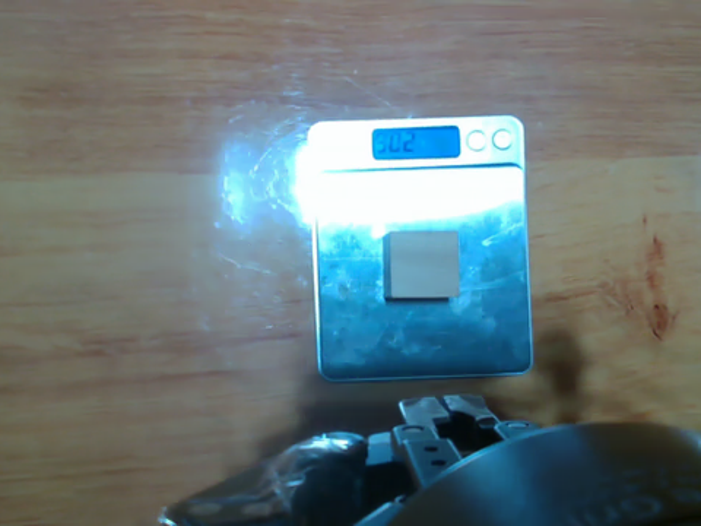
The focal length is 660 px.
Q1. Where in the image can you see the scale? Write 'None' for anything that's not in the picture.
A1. (354, 329)

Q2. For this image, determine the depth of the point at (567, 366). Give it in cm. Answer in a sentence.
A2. The camera is separated from the point at (567, 366) by 33.8 centimeters.

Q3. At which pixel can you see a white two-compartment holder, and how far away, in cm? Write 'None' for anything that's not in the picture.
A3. None

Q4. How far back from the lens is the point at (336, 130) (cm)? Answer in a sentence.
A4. Along the camera's viewing axis, the point at (336, 130) is 32.4 centimeters out.

